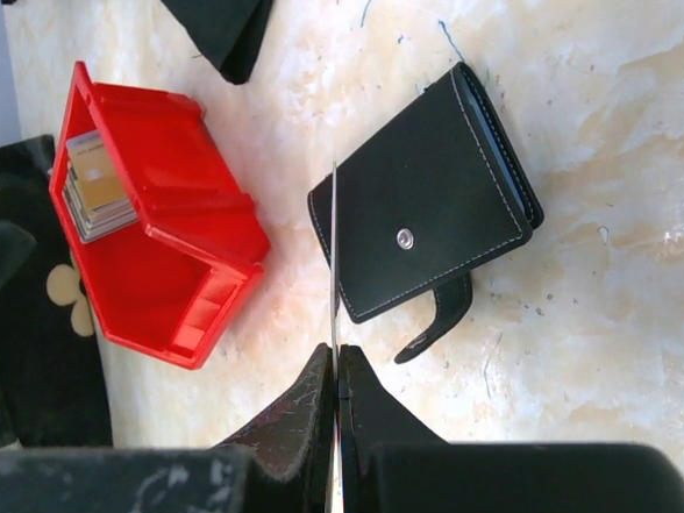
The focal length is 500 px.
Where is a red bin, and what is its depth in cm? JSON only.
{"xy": [171, 272], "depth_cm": 37.4}
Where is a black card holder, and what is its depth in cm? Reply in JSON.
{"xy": [439, 206], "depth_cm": 20.8}
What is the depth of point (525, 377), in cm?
21.2
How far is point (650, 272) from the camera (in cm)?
17.3
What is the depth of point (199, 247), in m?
0.281
